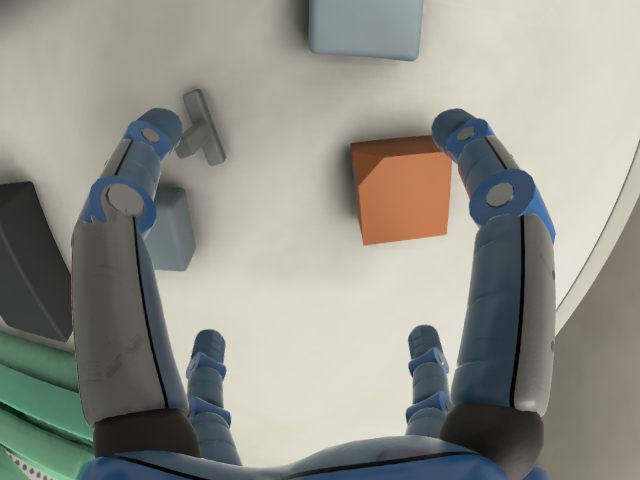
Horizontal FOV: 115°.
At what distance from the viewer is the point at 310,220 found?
20.3cm

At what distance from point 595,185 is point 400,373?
26.7 centimetres

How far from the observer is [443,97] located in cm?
15.7

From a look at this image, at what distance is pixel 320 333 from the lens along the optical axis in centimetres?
27.1

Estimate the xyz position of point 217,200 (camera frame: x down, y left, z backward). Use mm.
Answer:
(-25, 65, -193)

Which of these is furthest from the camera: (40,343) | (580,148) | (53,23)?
(40,343)

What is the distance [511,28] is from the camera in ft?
0.423

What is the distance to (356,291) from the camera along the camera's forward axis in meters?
0.241

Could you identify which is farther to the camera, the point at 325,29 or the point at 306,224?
the point at 306,224

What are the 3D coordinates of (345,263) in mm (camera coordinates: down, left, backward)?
(17, -18, -225)

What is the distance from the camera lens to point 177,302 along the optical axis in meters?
0.248

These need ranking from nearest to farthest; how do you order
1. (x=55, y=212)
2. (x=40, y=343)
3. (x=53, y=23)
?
(x=53, y=23) < (x=55, y=212) < (x=40, y=343)

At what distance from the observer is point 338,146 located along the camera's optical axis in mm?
175

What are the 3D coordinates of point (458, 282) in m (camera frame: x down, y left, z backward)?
(0.034, -0.112, -0.239)

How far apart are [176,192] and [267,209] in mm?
58

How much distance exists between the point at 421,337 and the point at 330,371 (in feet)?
0.576

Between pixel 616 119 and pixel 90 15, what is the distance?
0.359m

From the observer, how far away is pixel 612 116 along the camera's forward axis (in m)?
0.151

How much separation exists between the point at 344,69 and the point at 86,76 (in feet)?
0.509

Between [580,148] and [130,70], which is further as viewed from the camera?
[580,148]

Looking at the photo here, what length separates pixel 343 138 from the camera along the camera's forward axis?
0.172 metres

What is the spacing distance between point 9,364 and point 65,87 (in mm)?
396

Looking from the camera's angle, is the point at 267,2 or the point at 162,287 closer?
the point at 267,2
